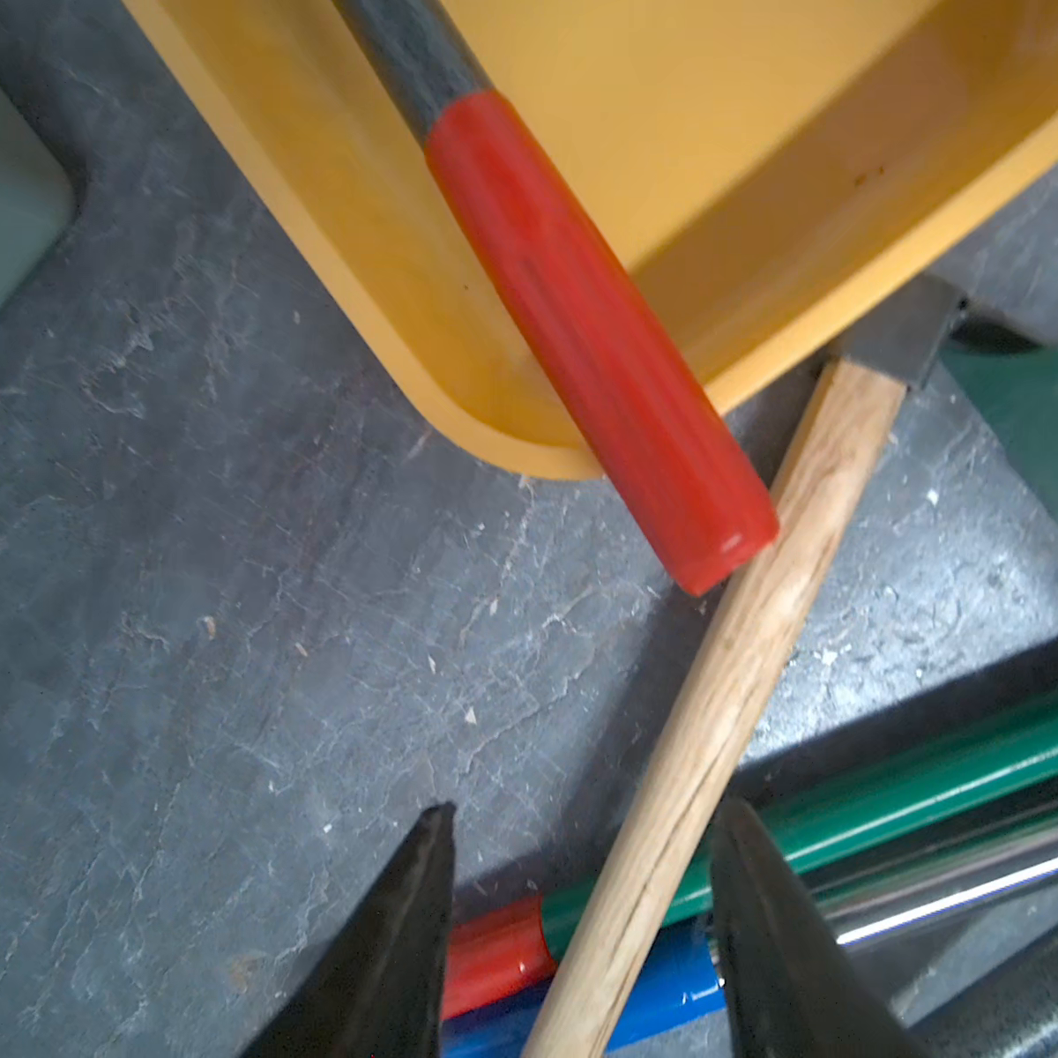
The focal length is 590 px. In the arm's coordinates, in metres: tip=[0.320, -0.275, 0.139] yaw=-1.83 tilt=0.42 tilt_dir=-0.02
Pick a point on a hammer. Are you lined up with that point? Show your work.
Hammer: pixel (726, 659)
Spot straight below the gripper: (612, 637)
Offset right in the picture ≈ 0.038 m
Offset up in the picture ≈ 0.003 m
Picture right, in the arm's axes = (cos(yaw), sin(yaw)) = (cos(-1.83), sin(-1.83)) = (-0.256, -0.967)
Picture up, in the arm's axes = (-sin(yaw), cos(yaw)) = (0.967, -0.256)
Move = offset right × picture right + offset up × picture up = 0.038 × (-0.256, -0.967) + 0.003 × (0.967, -0.256) = (-0.007, -0.038) m
New position = tip + move = (0.320, -0.275) + (-0.007, -0.038) = (0.313, -0.313) m
Length of the move = √((-0.007)² + (-0.038)²) = 0.039 m
Lined up (within 0.02 m)? 0.039 ≥ 0.02, so no
